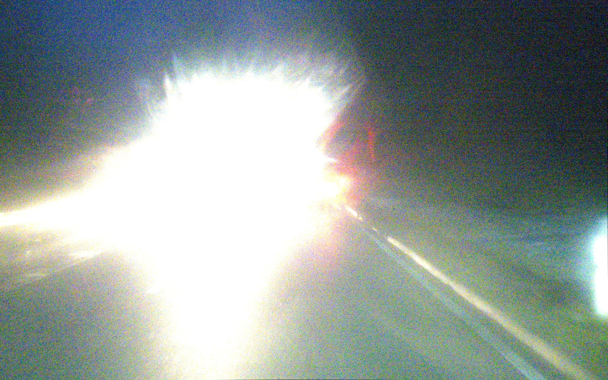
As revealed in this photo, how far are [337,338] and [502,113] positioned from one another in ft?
90.1

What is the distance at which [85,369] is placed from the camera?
25.0 ft

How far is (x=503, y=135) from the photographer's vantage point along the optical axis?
35.0m

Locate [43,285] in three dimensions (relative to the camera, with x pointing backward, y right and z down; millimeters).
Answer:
(-12838, -3054, 1163)

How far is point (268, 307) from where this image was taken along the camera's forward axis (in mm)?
10841

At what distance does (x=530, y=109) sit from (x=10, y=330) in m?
27.0

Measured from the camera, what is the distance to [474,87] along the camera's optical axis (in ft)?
141

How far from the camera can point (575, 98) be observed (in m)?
32.6

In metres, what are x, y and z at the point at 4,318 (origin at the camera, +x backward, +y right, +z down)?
(-10.10, -2.77, 1.22)

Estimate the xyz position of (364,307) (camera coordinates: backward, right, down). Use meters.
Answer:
(-10.54, 0.60, 1.17)

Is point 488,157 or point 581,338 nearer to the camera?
point 581,338

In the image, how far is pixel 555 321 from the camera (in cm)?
936

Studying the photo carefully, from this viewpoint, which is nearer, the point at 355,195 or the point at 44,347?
the point at 44,347

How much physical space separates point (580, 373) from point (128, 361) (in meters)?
3.20

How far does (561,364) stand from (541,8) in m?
28.7

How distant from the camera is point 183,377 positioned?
738 centimetres

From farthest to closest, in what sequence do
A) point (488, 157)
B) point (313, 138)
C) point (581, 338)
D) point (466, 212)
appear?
point (488, 157)
point (313, 138)
point (466, 212)
point (581, 338)

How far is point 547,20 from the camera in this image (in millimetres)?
35131

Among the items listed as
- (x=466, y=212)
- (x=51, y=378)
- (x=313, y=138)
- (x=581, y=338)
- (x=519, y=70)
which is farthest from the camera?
(x=519, y=70)

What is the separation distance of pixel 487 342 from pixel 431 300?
88.2 inches

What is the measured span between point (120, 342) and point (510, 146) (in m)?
29.8

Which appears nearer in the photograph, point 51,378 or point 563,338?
point 51,378

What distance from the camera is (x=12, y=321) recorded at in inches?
391
